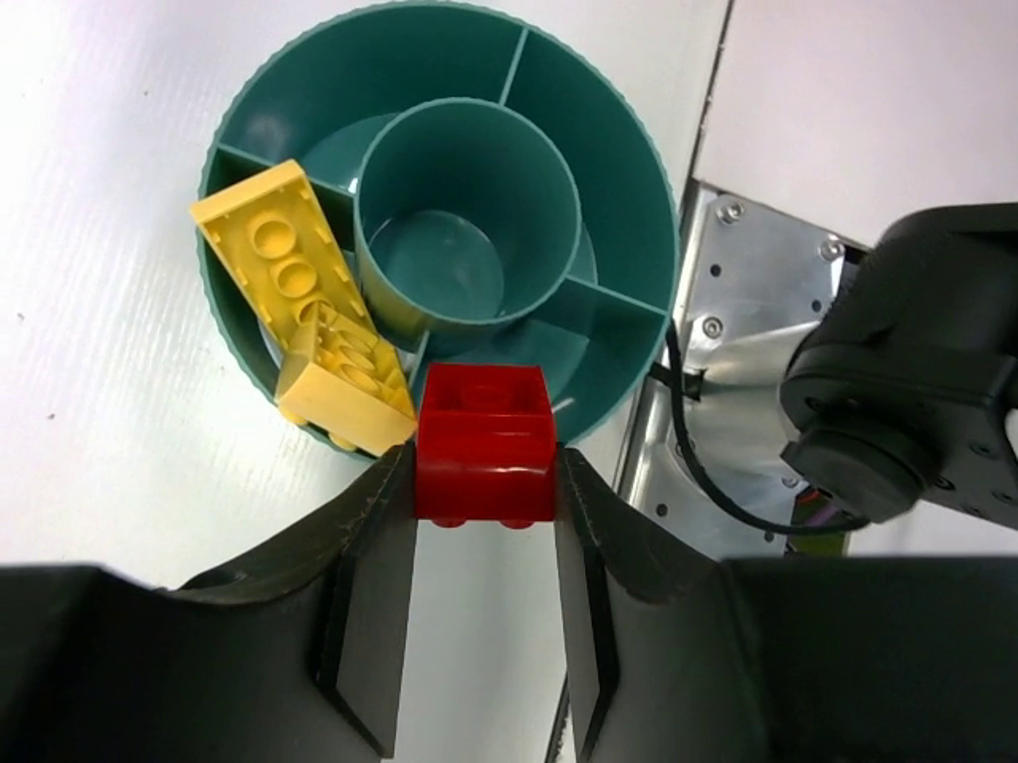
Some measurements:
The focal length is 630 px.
### Determine whether the red lego @ (485, 422) is narrower than 2 inches.
Yep.

### Quick one: depth of the shorter yellow lego @ (341, 374) in inches?
6.3 inches, roughly.

